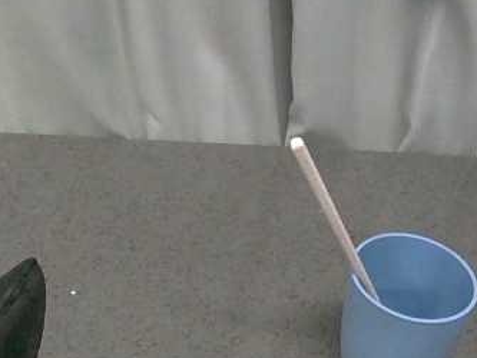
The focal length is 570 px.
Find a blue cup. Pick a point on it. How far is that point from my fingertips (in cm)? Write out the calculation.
Where the fingertips would meet: at (285, 281), depth ≈ 10.2 cm
Blue cup: at (406, 320), depth ≈ 32.5 cm
Forward = object depth - fingertip depth = 32.5 - 10.2 = 22.3 cm
Right of the fingertips ≈ 9.1 cm
Down from the fingertips ≈ 6.3 cm
Total distance = √(forward² + right² + down²) = √(22.3² + 9.1² + 6.3²) = 24.9 cm
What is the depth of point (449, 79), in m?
0.625
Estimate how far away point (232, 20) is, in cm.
58.9
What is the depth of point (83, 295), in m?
0.469
